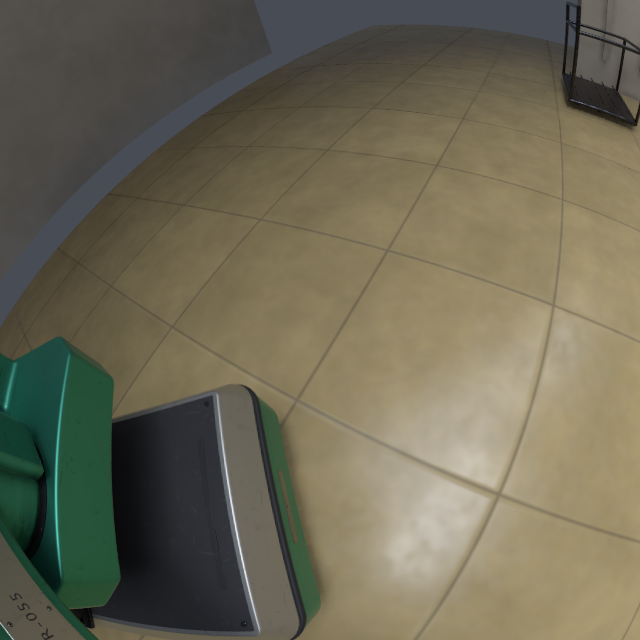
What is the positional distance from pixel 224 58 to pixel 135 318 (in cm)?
346.2

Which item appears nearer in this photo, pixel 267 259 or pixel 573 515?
pixel 573 515

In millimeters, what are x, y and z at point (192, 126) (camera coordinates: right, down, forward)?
(-973, -1476, 2072)

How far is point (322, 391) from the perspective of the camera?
0.749 m

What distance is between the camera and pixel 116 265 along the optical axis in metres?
1.267

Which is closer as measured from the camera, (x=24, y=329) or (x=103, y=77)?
(x=24, y=329)

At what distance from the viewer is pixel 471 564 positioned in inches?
18.45

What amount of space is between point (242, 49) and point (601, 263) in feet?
13.586

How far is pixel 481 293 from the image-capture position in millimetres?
785

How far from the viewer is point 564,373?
61.7cm

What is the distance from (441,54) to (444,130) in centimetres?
167.5

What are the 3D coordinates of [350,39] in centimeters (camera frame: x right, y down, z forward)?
(36.5, -336.1, 291.1)

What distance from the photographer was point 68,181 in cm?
206.8

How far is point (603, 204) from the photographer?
33.13 inches

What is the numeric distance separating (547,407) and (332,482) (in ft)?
1.655

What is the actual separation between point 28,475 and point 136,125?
3292 millimetres

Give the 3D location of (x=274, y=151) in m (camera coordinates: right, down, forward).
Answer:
(-0.222, -0.821, 1.445)

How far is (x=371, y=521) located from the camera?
1.867ft

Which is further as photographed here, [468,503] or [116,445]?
[468,503]

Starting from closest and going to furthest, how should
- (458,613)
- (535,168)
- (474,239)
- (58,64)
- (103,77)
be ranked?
(458,613), (474,239), (535,168), (58,64), (103,77)

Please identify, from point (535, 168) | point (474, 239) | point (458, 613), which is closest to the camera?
point (458, 613)

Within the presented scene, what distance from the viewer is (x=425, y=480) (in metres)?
0.589

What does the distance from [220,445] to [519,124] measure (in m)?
1.778
